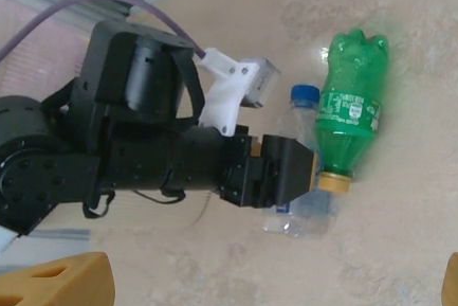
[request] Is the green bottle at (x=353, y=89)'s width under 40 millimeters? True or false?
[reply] false
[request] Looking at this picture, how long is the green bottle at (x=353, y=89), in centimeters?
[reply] I'd put the green bottle at (x=353, y=89) at 16.1 centimeters.
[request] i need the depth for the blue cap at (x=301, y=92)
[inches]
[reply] 17.9 inches, roughly.
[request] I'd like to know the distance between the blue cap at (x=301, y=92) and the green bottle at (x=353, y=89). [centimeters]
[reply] It's about 6.9 centimeters.
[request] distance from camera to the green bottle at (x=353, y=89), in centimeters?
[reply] Around 40.3 centimeters.
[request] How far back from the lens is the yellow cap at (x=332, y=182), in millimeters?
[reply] Close to 399 millimeters.
